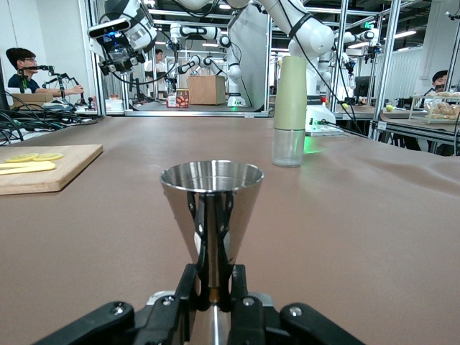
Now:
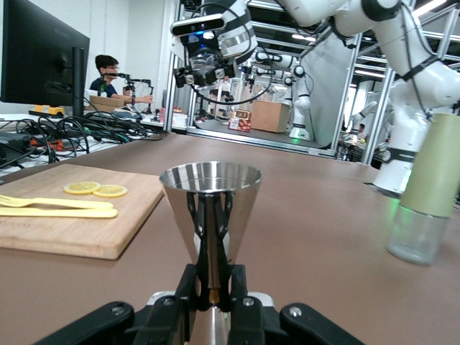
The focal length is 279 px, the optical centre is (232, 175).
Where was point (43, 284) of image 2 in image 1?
[5, 207]
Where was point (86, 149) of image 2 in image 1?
[20, 138]
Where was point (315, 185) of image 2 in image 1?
[236, 135]
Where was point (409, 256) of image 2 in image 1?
[284, 163]
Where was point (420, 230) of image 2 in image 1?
[287, 142]
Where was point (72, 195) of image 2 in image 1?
[14, 163]
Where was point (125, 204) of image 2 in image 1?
[62, 162]
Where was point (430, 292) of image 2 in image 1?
[289, 177]
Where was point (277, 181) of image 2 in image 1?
[202, 137]
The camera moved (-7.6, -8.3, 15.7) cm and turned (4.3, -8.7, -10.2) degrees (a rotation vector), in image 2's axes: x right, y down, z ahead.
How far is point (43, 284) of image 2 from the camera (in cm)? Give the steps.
Match in image 1: (5, 207)
Lens distortion: small
Corrected for the turn = (5, 207) rotated by (-4.3, 8.7, 10.2) degrees = (63, 191)
Disparity in y = 191 - 284 = -93 px
Pixels from centre = 191 - 175 = 16 px
Depth = (focal length × move down - pixels from centre × move ahead) / disparity = (279 × (-8.3) - 16 × 15.7) / (-93) = (-2315.7 - 251.2) / (-93) = -2566.9 / (-93) = 27.6 cm
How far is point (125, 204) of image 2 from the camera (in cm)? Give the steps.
Match in image 1: (62, 162)
Lens distortion: small
Corrected for the turn = (62, 162) rotated by (-4.3, 8.7, 10.2) degrees = (119, 159)
Disparity in y = 159 - 204 = -45 px
Pixels from centre = 159 - 175 = -16 px
Depth = (focal length × move down - pixels from centre × move ahead) / disparity = (279 × (-8.3) - (-16) × 15.7) / (-45) = (-2315.7 - (-251.2)) / (-45) = -2064.5 / (-45) = 45.9 cm
